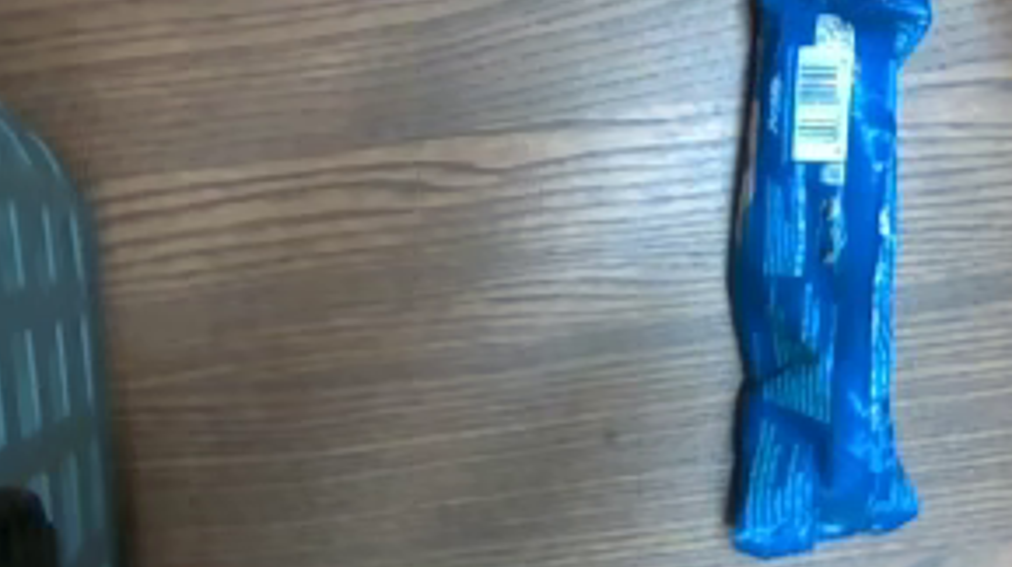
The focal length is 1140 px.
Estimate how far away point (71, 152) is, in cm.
38.1
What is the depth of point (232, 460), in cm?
37.9
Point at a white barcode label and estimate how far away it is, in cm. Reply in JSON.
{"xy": [821, 61], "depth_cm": 37.0}
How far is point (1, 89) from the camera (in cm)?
38.1
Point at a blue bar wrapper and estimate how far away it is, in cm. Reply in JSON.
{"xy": [821, 488], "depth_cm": 36.7}
